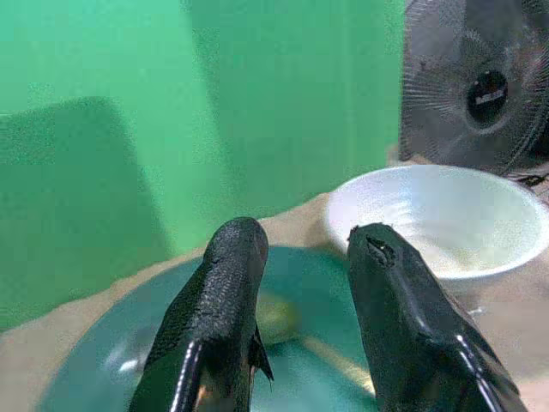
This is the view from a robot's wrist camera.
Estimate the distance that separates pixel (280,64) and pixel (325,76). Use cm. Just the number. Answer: 5.9
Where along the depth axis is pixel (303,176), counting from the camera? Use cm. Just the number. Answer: 42.6
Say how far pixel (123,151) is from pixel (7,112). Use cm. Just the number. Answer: 8.8
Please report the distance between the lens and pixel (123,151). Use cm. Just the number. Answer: 31.9
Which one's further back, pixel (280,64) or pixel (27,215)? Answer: pixel (280,64)
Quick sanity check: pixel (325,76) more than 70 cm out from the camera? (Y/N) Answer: N
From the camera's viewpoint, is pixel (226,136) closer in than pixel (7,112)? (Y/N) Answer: N
